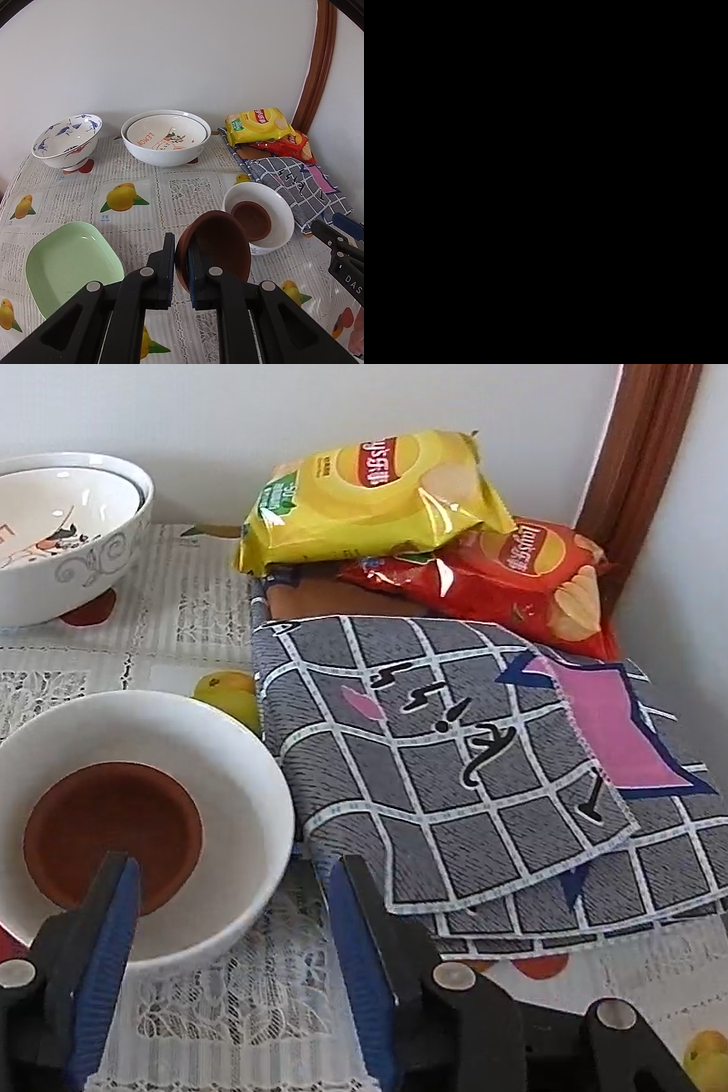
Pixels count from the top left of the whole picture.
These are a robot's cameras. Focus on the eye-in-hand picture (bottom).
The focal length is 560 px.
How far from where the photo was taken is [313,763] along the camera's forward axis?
22.6cm

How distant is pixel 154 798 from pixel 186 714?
37 millimetres

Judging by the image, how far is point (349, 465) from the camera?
36.5 centimetres

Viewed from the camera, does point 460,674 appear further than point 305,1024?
Yes

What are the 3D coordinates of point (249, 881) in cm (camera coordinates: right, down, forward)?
(-3.9, 5.4, 18.9)

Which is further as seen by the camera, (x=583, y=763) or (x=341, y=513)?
(x=341, y=513)

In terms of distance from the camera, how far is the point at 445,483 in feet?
1.09

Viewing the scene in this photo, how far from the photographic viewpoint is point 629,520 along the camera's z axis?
19.72 inches

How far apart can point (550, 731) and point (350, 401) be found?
0.32 metres

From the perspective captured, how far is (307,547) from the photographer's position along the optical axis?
0.36 m

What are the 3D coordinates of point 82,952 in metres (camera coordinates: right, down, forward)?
(-0.042, 0.036, 0.074)

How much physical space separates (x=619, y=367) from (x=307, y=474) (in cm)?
35.3

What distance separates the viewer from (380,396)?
420 millimetres

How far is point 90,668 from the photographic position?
0.957 ft

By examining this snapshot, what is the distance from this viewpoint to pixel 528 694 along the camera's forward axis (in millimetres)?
304

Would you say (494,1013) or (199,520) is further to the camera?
(199,520)

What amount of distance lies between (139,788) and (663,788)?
279 mm
